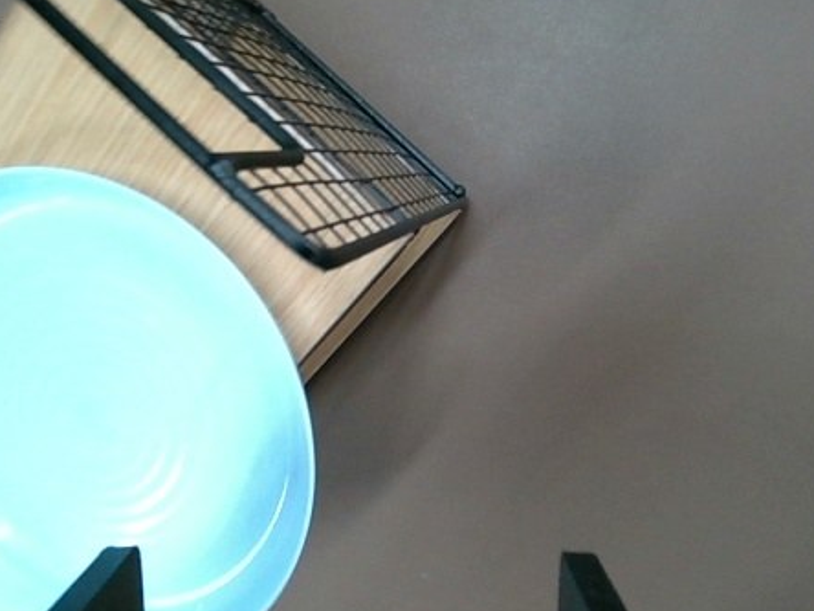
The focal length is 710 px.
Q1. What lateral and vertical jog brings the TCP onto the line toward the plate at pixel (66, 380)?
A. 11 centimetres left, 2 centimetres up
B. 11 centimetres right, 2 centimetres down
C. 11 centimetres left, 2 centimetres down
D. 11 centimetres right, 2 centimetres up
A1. A. 11 centimetres left, 2 centimetres up

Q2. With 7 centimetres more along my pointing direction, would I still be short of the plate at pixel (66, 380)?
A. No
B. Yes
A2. B. Yes

